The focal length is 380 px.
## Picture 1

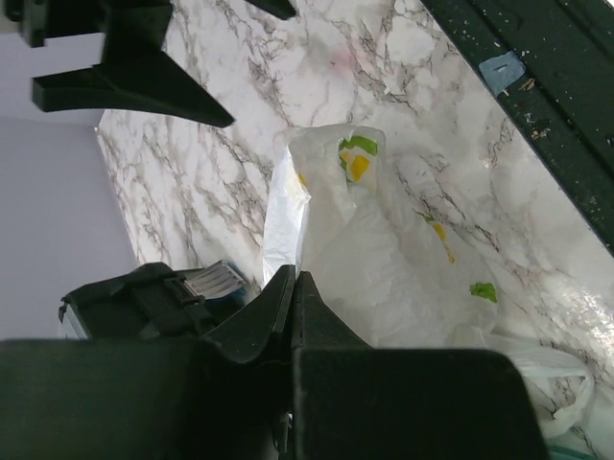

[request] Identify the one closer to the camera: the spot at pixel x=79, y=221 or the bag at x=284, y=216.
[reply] the bag at x=284, y=216
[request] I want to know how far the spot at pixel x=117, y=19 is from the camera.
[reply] approx. 23.0 centimetres
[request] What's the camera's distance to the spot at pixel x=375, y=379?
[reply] approx. 3.2 centimetres
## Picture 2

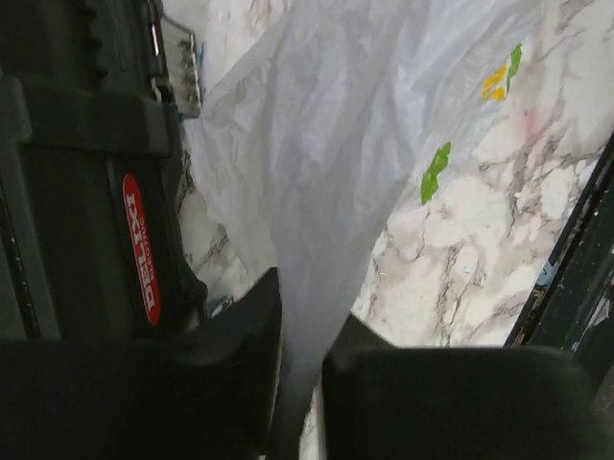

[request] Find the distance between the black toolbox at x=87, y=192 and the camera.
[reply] approx. 14.8 centimetres
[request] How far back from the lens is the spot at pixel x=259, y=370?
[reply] approx. 8.5 centimetres
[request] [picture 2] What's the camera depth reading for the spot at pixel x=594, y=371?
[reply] approx. 44.9 centimetres
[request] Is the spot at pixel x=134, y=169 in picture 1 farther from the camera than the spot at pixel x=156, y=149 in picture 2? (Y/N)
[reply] Y
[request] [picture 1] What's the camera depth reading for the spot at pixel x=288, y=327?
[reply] approx. 9.2 centimetres
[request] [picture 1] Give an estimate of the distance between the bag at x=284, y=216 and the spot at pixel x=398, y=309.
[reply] approx. 7.4 centimetres
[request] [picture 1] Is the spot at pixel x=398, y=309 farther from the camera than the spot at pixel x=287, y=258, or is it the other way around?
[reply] the spot at pixel x=398, y=309
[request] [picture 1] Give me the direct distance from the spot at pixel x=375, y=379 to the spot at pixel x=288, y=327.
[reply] approx. 6.1 centimetres
